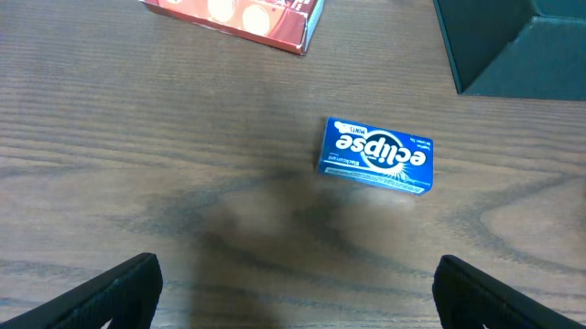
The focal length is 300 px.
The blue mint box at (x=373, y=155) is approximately 3.9 centimetres in width.
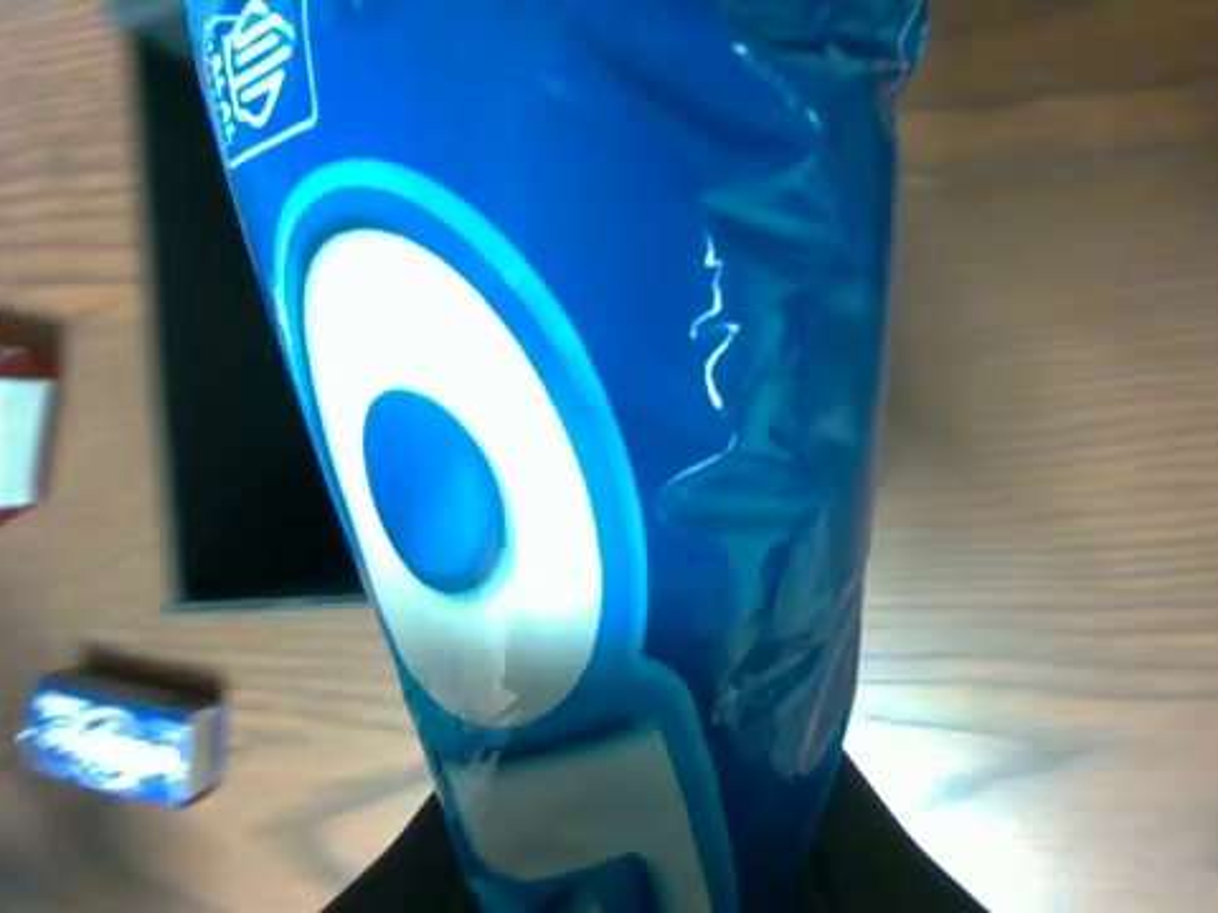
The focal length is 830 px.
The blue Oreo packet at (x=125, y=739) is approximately 4.3 centimetres in width.
